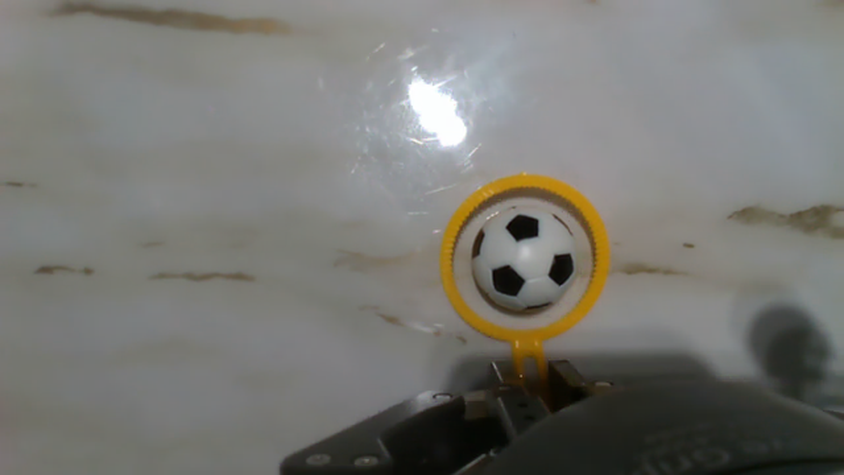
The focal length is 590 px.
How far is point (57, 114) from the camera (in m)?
0.22
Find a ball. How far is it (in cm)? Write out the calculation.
Position in the image: (522, 250)
Edge pixels: (523, 207), (523, 310)
Span in pixels = 310 − 207 = 103 px
True span ≈ 3.3 cm
Depth = focal length × true span / span in pixels = 590 × 3.3 / 103 = 18.9 cm
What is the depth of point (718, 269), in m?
0.22
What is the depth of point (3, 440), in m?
0.23
